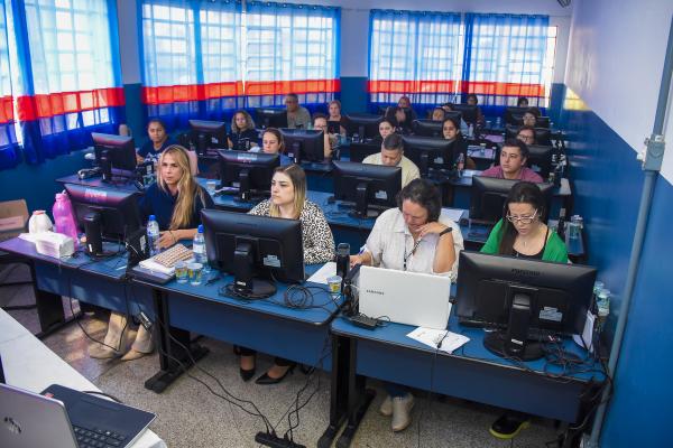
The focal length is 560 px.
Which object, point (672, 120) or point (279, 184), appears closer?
point (672, 120)

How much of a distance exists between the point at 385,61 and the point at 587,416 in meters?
8.45

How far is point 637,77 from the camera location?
2.73 m

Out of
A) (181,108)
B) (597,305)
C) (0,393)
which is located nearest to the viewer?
(0,393)

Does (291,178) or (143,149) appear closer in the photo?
(291,178)

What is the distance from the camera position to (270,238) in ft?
8.44

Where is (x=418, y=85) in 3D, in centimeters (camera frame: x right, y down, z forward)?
(149, -250, 1005)

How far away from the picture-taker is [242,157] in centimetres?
418

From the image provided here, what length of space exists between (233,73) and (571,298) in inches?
268

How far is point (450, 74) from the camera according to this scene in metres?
10.0

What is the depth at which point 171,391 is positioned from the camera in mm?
3137

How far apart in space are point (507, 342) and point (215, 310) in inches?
59.8

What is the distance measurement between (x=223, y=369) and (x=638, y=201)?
94.9 inches

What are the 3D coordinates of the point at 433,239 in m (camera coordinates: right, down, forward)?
(0.50, 0.08, 2.88)

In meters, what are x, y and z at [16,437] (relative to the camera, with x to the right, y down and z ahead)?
(-0.78, 0.52, 1.36)

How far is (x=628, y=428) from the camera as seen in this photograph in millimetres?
1951

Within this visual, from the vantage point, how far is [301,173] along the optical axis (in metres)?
3.17

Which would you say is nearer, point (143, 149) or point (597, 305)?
point (597, 305)

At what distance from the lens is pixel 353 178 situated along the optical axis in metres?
3.87

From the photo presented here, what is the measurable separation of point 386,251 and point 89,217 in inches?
64.8

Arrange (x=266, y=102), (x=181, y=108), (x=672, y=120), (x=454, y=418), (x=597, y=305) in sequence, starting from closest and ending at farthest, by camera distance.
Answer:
(x=672, y=120) → (x=597, y=305) → (x=454, y=418) → (x=181, y=108) → (x=266, y=102)

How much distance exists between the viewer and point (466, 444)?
2.74m

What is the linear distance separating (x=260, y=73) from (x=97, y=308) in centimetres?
542
